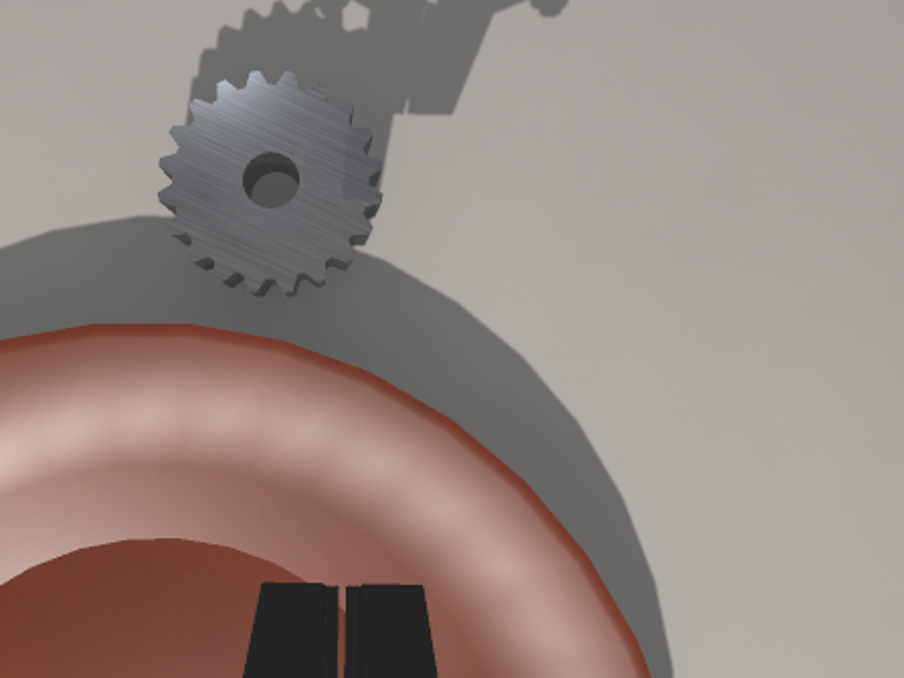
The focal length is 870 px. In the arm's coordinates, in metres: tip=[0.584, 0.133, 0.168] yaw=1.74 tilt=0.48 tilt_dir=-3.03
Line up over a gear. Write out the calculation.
Gear: at (255, 150)
Spot straight below the gripper: (333, 498)
Error right in the image ~ -0.018 m
Error up in the image ~ 0.074 m
Image right, in the arm's axes = (cos(yaw), sin(yaw)) = (cos(1.74), sin(1.74)) = (-0.168, 0.986)
Image up, in the arm's axes = (-sin(yaw), cos(yaw)) = (-0.986, -0.168)
Move = error right * image right + error up * image up = -0.018 * (-0.168, 0.986) + 0.074 * (-0.986, -0.168) = (-0.070, -0.030) m
New position = tip + move = (0.584, 0.133) + (-0.070, -0.030) = (0.514, 0.103) m
Length of the move = sqrt((-0.070)**2 + (-0.030)**2) = 0.076 m
Lined up to begin with (within 0.02 m)? 0.076 >= 0.02, so no
